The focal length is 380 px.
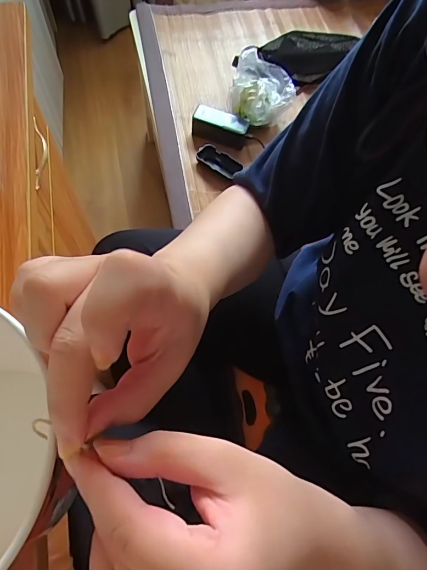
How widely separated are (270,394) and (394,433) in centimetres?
27.9

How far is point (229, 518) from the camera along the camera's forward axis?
0.155 metres

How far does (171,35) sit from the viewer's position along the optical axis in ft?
3.214

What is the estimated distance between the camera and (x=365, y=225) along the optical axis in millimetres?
304

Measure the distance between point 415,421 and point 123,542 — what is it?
0.241 meters

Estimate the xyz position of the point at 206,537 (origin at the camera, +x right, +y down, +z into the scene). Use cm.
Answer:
(-0.3, 9.6, 14.5)

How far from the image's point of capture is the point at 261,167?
39.5 centimetres

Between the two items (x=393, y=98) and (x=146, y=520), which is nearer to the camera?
(x=146, y=520)

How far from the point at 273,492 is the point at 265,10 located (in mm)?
1203

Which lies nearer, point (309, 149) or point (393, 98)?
point (393, 98)

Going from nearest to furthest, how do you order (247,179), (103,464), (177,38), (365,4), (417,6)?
(103,464) < (417,6) < (247,179) < (177,38) < (365,4)

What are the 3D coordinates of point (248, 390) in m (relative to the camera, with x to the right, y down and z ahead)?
(0.055, 0.165, 0.598)

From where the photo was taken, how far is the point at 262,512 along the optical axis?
6.32 inches

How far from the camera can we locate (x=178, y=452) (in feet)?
0.562

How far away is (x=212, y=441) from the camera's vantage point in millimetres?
185

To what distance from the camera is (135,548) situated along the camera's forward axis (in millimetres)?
141

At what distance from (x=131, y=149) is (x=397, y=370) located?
1329 mm

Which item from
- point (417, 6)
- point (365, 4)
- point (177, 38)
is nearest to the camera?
point (417, 6)

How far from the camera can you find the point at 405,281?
30.6 centimetres

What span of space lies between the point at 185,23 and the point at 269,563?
118.1 cm

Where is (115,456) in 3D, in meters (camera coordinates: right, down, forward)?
(-0.043, 0.075, 0.166)

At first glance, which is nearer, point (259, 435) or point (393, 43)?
point (393, 43)

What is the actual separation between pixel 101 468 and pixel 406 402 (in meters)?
0.246
